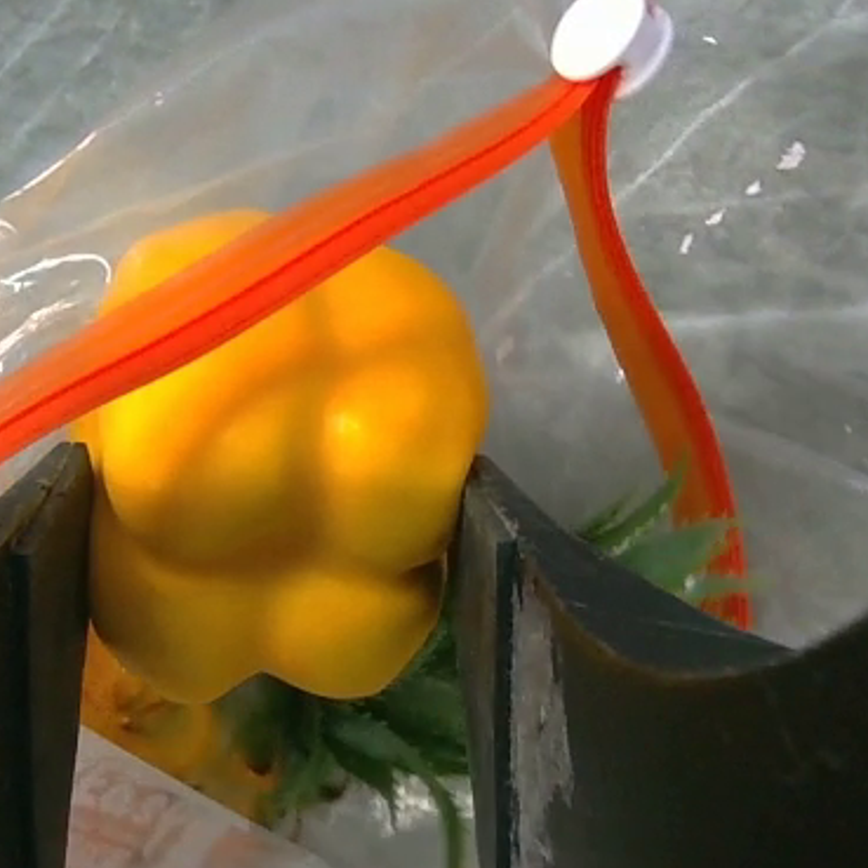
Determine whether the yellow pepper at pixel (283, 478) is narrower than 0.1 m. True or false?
true
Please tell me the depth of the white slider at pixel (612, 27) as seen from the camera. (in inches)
about 5.6 in
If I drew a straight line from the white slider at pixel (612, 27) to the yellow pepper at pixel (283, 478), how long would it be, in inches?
about 3.4 in
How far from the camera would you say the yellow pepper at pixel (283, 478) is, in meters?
about 0.130 m
